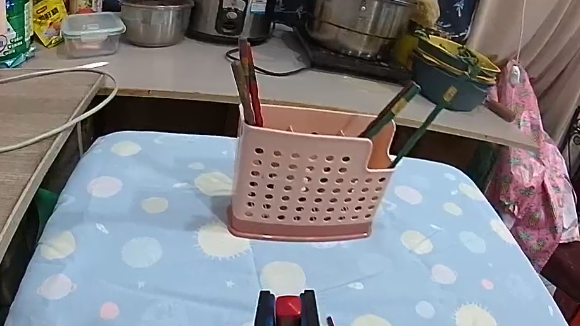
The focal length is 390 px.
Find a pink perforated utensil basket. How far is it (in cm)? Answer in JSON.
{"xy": [308, 179], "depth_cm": 42.9}
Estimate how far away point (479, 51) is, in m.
1.18
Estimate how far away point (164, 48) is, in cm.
86.3
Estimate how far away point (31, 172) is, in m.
0.38
